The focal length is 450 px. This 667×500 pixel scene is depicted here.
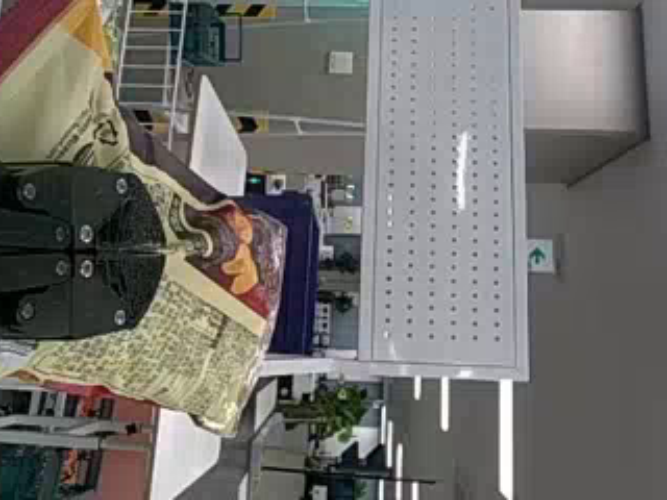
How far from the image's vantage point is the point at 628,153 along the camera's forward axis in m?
2.434

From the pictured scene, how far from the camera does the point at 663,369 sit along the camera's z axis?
2.096m

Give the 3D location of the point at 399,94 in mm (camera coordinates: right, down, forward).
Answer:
(79, -189, 553)

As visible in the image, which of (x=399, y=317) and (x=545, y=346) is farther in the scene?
(x=545, y=346)

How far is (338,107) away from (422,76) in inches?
74.21

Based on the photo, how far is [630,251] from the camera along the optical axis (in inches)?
93.80

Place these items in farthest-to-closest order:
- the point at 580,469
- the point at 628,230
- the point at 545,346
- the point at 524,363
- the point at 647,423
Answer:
the point at 545,346
the point at 580,469
the point at 628,230
the point at 647,423
the point at 524,363

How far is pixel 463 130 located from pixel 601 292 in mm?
2527

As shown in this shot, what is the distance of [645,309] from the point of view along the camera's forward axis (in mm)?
2249

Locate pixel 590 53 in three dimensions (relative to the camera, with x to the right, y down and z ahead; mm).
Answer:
(1320, -1013, 2351)

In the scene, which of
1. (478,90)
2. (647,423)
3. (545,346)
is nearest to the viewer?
(478,90)

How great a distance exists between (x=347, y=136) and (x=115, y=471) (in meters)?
2.129

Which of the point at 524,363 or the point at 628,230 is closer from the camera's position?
the point at 524,363

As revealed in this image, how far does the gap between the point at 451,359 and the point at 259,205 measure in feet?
3.329

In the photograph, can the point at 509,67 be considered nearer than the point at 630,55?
Yes

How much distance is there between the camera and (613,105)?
90.51 inches

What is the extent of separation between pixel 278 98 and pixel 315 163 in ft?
1.869

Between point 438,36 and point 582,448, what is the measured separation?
9.538ft

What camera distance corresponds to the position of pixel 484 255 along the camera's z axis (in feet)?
1.695

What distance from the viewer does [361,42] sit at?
240.6 cm

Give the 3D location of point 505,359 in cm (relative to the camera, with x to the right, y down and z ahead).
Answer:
(18.6, 11.9, 49.8)

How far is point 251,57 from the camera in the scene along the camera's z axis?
2429mm

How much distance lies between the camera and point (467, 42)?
564 millimetres
